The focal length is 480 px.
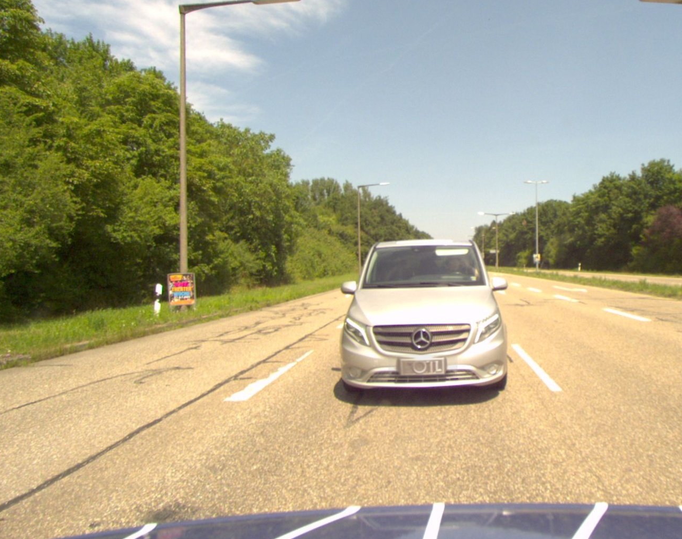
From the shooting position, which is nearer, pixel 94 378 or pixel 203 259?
pixel 94 378

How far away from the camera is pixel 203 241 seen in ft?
76.9

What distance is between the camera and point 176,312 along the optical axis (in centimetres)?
1476

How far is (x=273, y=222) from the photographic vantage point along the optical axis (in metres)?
32.6

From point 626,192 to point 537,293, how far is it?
39292 millimetres

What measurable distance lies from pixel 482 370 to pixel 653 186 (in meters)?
57.5

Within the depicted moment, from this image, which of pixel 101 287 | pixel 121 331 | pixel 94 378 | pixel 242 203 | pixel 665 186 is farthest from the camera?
pixel 665 186

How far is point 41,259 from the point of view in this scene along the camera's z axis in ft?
44.4

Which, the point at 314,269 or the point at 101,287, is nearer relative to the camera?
the point at 101,287

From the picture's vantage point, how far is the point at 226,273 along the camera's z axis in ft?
90.5

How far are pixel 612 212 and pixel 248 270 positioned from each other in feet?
157

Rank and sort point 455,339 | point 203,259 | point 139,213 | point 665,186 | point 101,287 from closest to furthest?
point 455,339 < point 139,213 < point 101,287 < point 203,259 < point 665,186

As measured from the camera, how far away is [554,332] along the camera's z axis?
32.5 feet

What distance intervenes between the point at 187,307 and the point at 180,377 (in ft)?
23.1

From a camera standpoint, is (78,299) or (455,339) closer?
(455,339)

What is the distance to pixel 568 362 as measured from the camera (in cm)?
702

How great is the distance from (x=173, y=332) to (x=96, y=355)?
101 inches

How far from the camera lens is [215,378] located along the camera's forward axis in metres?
7.70

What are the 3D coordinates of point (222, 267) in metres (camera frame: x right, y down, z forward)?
(-5.75, -0.11, 26.78)

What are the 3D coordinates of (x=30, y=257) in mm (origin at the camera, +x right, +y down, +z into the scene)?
(-7170, -311, 13415)

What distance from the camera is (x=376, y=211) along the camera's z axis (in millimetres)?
78151

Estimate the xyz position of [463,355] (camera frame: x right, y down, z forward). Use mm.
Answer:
(1282, 881, 4767)

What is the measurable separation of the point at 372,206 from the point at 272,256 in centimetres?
4802
